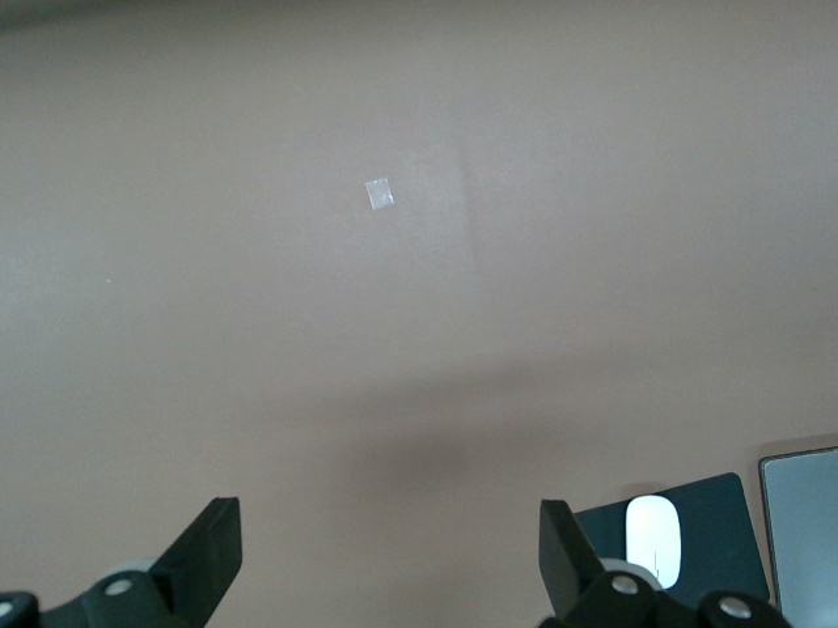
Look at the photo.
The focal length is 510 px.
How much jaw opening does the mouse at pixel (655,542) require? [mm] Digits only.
59
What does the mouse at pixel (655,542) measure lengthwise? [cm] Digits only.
9.3
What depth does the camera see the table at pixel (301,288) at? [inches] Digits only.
22.4
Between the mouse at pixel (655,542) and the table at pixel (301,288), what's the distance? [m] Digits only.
0.488
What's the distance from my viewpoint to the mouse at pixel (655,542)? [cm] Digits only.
56.5
